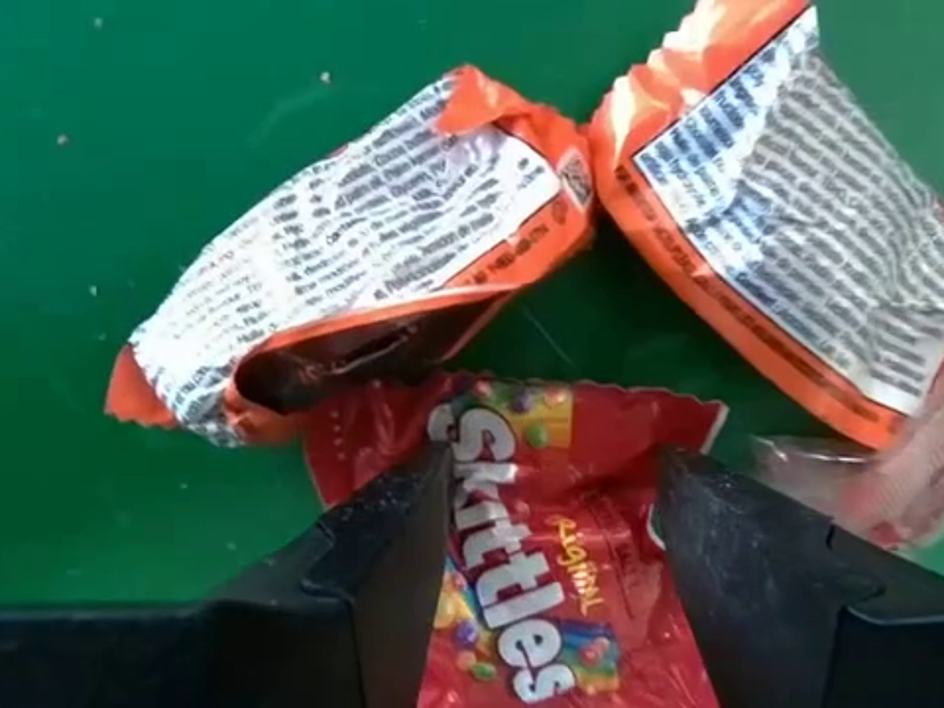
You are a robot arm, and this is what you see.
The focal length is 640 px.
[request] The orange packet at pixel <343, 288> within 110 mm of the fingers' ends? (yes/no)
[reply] yes
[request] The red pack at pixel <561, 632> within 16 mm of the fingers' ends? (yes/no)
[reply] no
